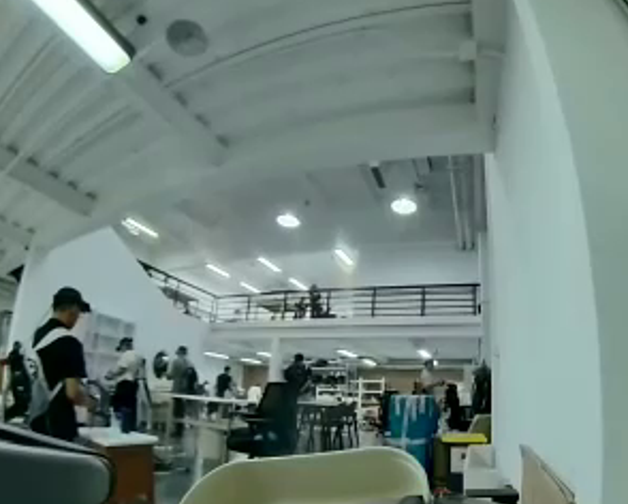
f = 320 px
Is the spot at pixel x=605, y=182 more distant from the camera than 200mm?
yes
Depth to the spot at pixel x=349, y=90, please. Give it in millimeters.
approx. 2047mm
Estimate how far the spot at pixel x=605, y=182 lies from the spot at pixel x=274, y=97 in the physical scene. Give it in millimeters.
approx. 2189mm
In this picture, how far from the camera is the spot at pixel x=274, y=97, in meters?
approx. 2.197m
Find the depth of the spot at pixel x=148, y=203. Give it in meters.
approx. 3.111m
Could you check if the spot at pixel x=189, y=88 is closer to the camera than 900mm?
no
